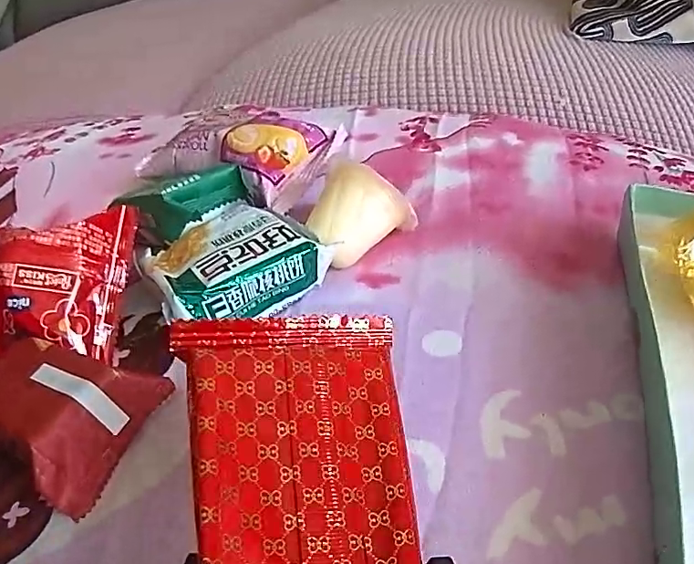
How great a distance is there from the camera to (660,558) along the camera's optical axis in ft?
0.393

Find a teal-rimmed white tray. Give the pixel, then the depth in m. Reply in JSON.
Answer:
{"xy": [650, 371], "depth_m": 0.159}

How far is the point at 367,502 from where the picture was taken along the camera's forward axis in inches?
4.31

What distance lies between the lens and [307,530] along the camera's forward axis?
10.3 cm

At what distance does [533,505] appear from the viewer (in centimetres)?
14.6

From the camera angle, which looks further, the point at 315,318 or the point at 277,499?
the point at 315,318

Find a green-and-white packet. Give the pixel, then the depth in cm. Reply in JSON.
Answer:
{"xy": [238, 270], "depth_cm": 20.2}

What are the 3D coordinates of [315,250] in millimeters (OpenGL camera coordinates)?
(-12, 12, -214)

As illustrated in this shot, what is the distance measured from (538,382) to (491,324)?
0.031m

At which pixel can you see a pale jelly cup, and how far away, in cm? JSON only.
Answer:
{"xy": [357, 215], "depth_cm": 22.9}

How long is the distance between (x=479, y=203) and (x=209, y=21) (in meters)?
0.588

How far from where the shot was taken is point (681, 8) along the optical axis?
1.222 feet

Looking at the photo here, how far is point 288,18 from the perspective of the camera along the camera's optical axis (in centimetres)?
72.3

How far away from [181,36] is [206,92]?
23.3cm

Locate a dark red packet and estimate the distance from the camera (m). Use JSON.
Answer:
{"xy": [66, 416], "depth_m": 0.162}

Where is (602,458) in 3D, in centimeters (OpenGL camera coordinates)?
(8.0, -5.1, -15.5)

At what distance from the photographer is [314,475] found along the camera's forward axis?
0.368 ft

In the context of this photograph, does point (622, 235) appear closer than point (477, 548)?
No

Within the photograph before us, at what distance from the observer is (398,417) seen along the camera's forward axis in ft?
0.407

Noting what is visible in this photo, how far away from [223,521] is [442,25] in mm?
478

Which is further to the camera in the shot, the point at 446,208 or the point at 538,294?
the point at 446,208
